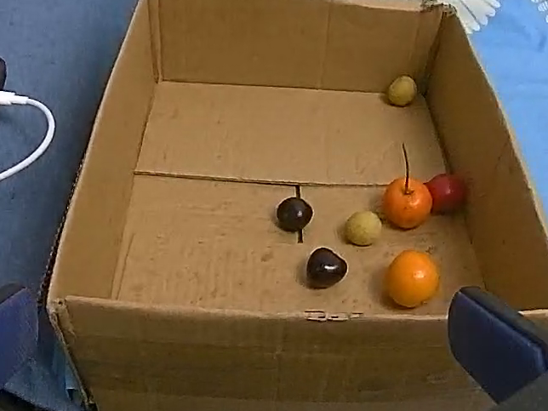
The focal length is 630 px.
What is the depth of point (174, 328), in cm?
30.5
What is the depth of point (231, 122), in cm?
56.9
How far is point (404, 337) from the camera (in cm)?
30.3
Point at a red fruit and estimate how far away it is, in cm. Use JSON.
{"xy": [445, 189], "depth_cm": 47.8}
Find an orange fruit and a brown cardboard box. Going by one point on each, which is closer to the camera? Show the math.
Orange fruit: pixel (413, 274), depth ~ 40.0 cm
Brown cardboard box: pixel (190, 323), depth ~ 30.2 cm
Comparison: 30.2 < 40.0
Closer: brown cardboard box
